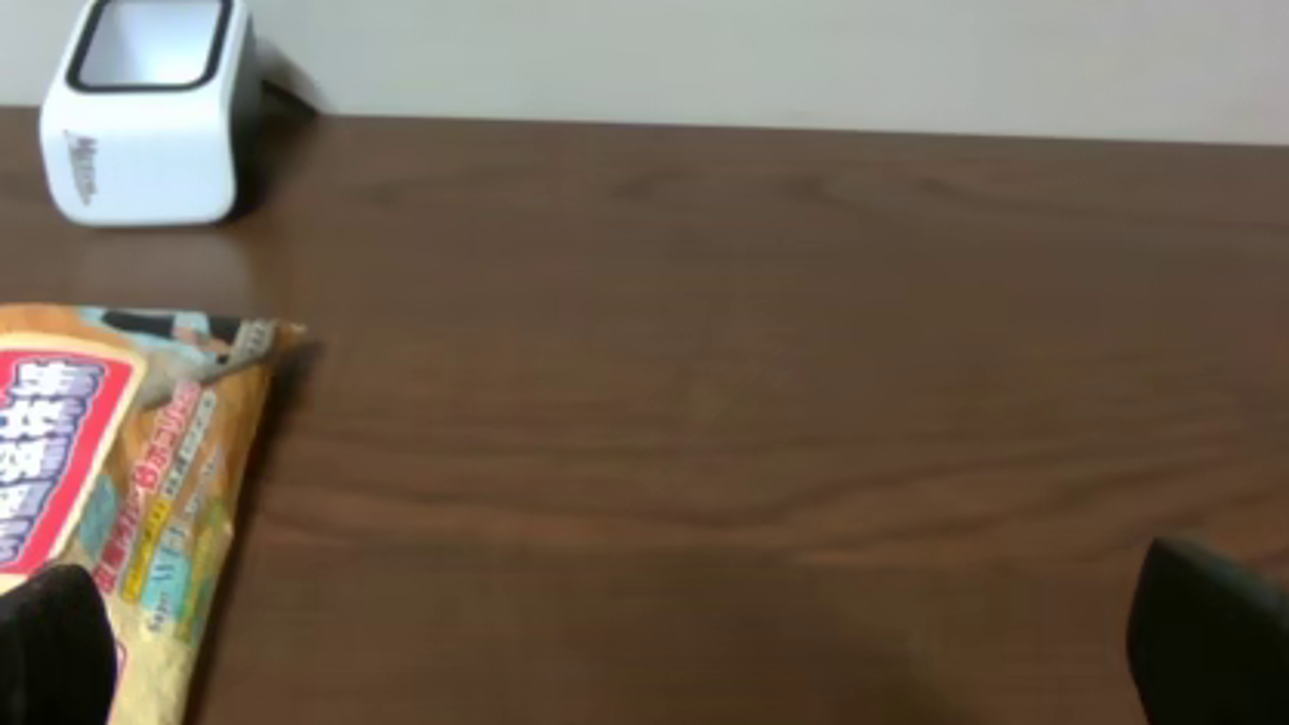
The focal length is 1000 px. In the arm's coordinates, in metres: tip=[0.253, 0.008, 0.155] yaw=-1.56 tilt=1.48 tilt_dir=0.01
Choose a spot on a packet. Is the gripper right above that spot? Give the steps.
Packet: at (72, 464)
Where the gripper would land: below the image
Error right in the image ≈ -0.147 m
Error up in the image ≈ 0.150 m
Image right, in the arm's axes = (cos(yaw), sin(yaw)) = (cos(-1.56), sin(-1.56)) = (0.011, -1.000)
Image up, in the arm's axes = (-sin(yaw), cos(yaw)) = (1.000, 0.011)
Move = error right × image right + error up × image up = -0.147 × (0.011, -1.000) + 0.150 × (1.000, 0.011) = (0.148, 0.149) m
Goal = tip + move = (0.253, 0.008) + (0.148, 0.149) = (0.401, 0.157) m
Length of the move = √(0.148² + 0.149²) = 0.210 m
Lined up (within 0.02 m)? 0.210 ≥ 0.02, so no
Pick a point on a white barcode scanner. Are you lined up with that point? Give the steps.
White barcode scanner: at (155, 91)
Where the gripper would land: below the image
Error right in the image ≈ -0.211 m
Error up in the image ≈ 0.387 m
Image right, in the arm's axes = (cos(yaw), sin(yaw)) = (cos(-1.56), sin(-1.56)) = (0.011, -1.000)
Image up, in the arm's axes = (-sin(yaw), cos(yaw)) = (1.000, 0.011)
Move = error right × image right + error up × image up = -0.211 × (0.011, -1.000) + 0.387 × (1.000, 0.011) = (0.385, 0.215) m
Goal = tip + move = (0.253, 0.008) + (0.385, 0.215) = (0.638, 0.223) m
Length of the move = √(0.385² + 0.215²) = 0.441 m
Lined up (within 0.02 m)? 0.441 ≥ 0.02, so no
